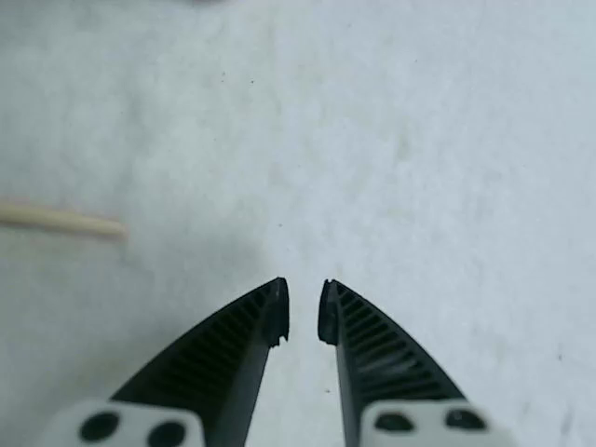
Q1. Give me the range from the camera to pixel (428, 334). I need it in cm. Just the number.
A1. 16.4

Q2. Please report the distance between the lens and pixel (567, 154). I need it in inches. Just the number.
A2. 8.3

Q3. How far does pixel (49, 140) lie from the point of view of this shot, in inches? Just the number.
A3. 5.2

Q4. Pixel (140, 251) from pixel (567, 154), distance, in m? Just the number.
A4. 0.202

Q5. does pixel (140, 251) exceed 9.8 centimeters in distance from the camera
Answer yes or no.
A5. Yes.

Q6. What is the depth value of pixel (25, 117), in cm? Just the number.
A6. 13.1

